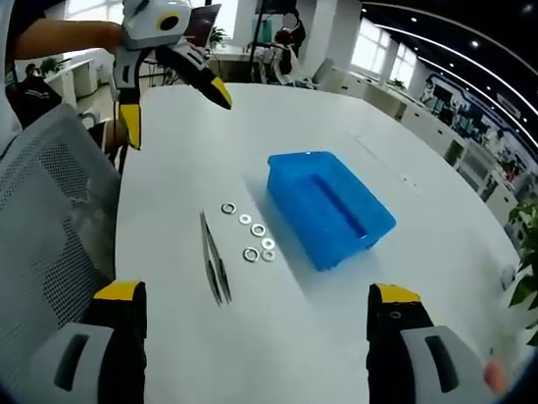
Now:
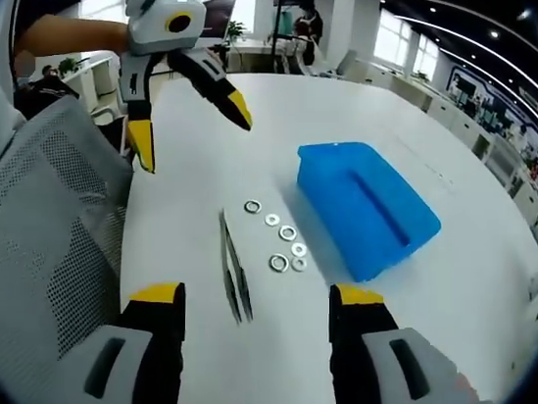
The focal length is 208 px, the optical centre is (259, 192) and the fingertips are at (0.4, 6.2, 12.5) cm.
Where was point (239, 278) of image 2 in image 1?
[219, 267]
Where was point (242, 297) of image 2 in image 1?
[222, 283]
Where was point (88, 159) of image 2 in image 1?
[80, 163]
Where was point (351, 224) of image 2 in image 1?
[311, 221]
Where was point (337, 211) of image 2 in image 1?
[300, 211]
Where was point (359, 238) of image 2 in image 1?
[318, 233]
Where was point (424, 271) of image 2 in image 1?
[384, 262]
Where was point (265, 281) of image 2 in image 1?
[240, 270]
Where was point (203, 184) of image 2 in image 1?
[184, 188]
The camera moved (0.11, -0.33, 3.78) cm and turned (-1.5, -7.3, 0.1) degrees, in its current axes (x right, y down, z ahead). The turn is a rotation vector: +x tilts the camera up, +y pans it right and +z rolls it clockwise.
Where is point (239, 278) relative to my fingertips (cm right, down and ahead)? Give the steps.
In image 1: (219, 267)
Lens distortion: small
Without the rotation = (219, 267) rotated by (1.5, 7.3, -0.1) degrees = (246, 260)
Disparity in y = 260 - 278 = -18 px
Pixels from centre = 260 - 192 = 68 px
Depth = (focal length * move down - pixels from centre * move ahead) / disparity = (208 * (-0.33) - 68 * 3.78) / (-18) = (-68.64 - 257.04) / (-18) = -325.68 / (-18) = 18.1 cm
Right of the camera: about -1.8 cm
Down from the camera: about 8.0 cm
From the fingertips = (right, down, depth) - fingertips = (-1.8, 8.0, 18.1) - (0.4, 6.2, 12.5) = (-2.2, 1.8, 5.6) cm
If I closed now, would that point be between the fingertips? no
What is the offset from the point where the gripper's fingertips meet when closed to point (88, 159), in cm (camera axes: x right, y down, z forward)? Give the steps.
In image 1: (80, 163)
Lens distortion: too large to triangulate
Estimated depth: about 20.2 cm
Right of the camera: about -22.5 cm
Down from the camera: about -4.4 cm
From the fingertips = (right, down, depth) - fingertips = (-22.5, -4.4, 20.2) - (0.4, 6.2, 12.5) = (-22.9, -10.6, 7.7) cm
If I closed now, would that point be between the fingertips? no
